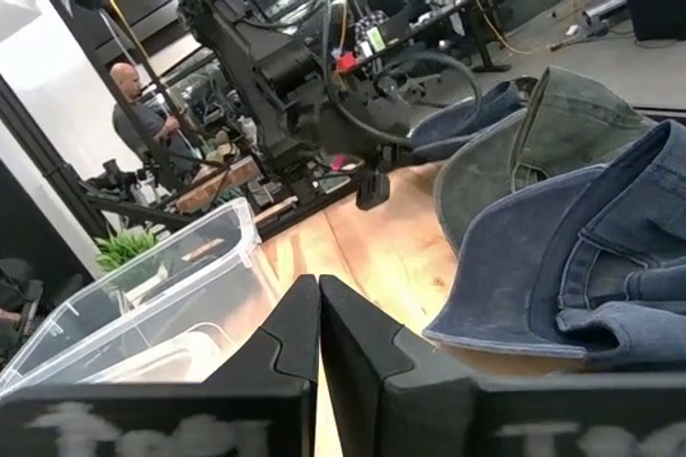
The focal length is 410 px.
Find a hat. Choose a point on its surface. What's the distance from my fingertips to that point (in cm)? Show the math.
Where the fingertips would meet: at (324, 297), depth ~ 10.9 cm
Hat: at (582, 122), depth ~ 40.5 cm
Forward = object depth - fingertip depth = 40.5 - 10.9 = 29.6 cm
Right of the fingertips ~ 28.6 cm
Down from the fingertips ~ -12.3 cm
Total distance = sqrt(forward**2 + right**2 + down**2) = sqrt(29.6**2 + 28.6**2 + (-12.3)**2) = 43.0 cm
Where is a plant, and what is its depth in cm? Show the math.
Location: (130, 243)
Edges: (97, 257), (156, 240)
Apparent span = sqrt((156 - 97)**2 + (257 - 240)**2) = 61 px
Real span ~ 10.2 cm
Distance = focal length * real span / apparent span = 410 * 10.2 / 61 = 68.6 cm
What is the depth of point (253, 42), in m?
0.543
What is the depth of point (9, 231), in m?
3.068
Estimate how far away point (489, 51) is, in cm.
474.1
